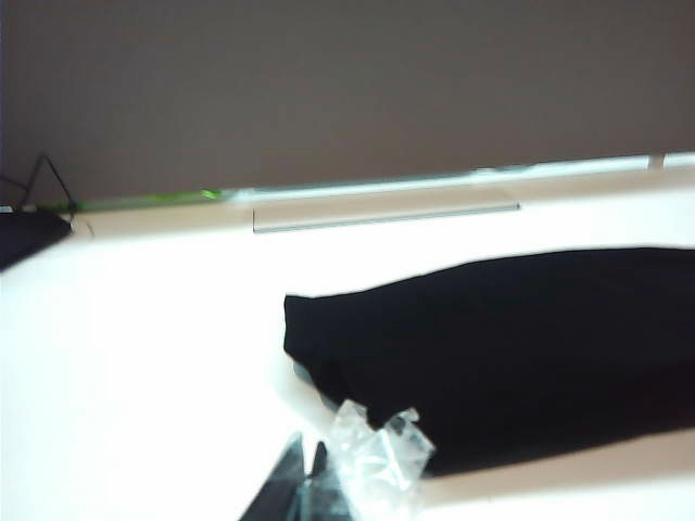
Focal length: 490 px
The distance from the camera to the spot at pixel <54, 321> comes out to forty-five centimetres.
A string stretched from the spot at pixel <54, 321> to the spot at pixel <104, 104> would measure thirty-three centimetres.
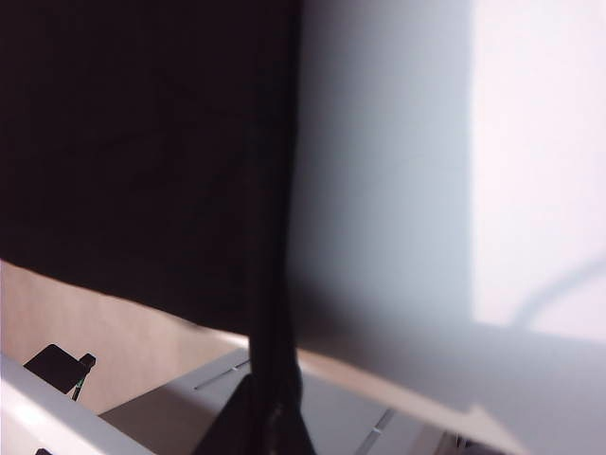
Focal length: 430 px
The distance from the camera to the spot at pixel <515, 384> comes out to twelve centimetres.
A string stretched from the spot at pixel <408, 60> to the spot at pixel <252, 96> would measure six centimetres.
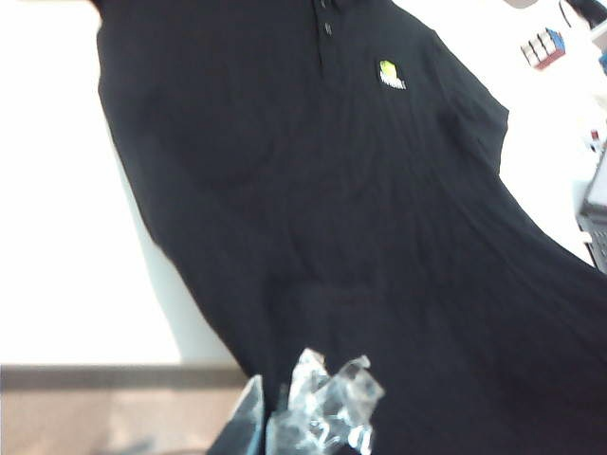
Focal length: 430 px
The distance from the camera to the spot at pixel <80, 61> comes out to thirty-four centimetres.
A string stretched from the spot at pixel <52, 405> to the spot at pixel <151, 35> would measure thirty centimetres.
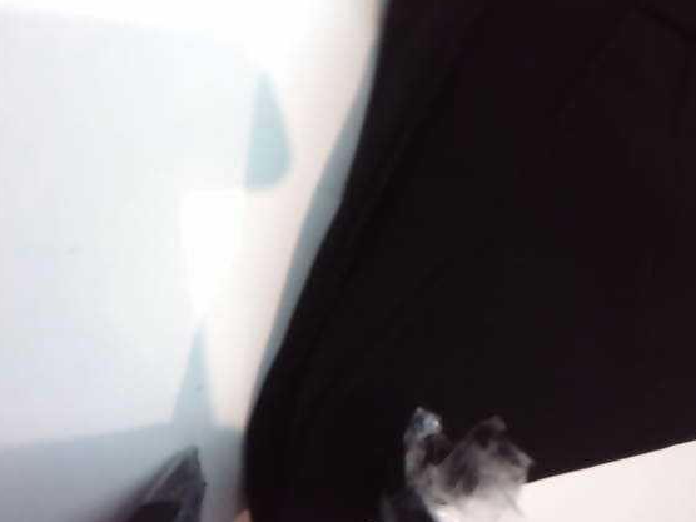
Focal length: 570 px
The distance from the camera to the spot at pixel <541, 520> comes out to sixteen centimetres.
A string stretched from the spot at pixel <437, 332> to the spot at pixel <541, 520> would measure seven centimetres.
